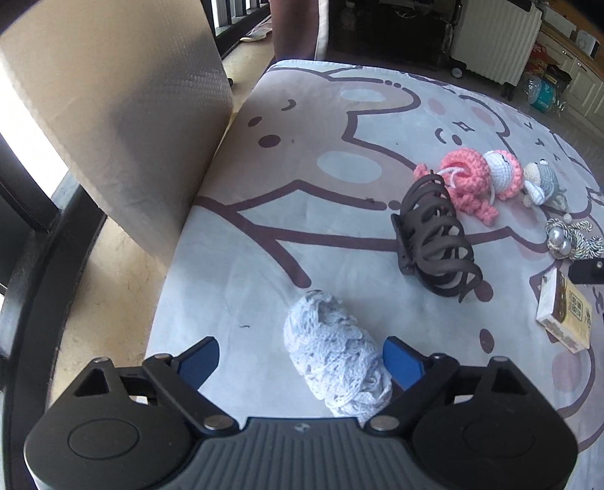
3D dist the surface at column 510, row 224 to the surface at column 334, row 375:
0.24 meters.
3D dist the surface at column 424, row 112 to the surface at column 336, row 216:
0.24 meters.
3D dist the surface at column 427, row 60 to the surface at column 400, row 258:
1.06 meters.
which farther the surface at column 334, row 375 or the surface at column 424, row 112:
The surface at column 424, row 112.
